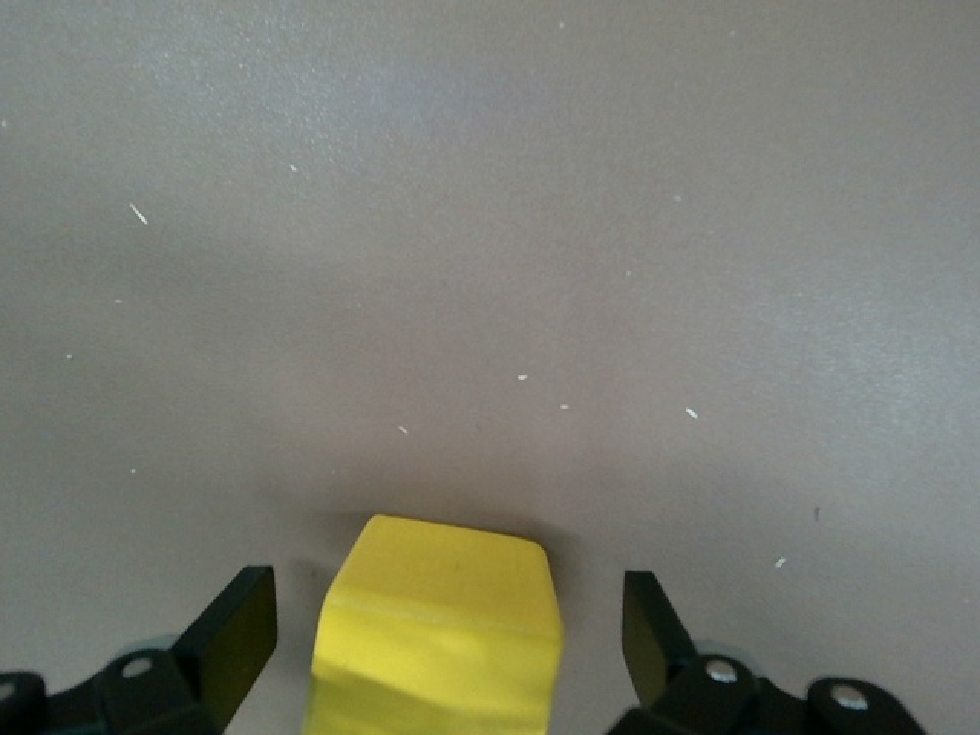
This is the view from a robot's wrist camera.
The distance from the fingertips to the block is 5 cm.
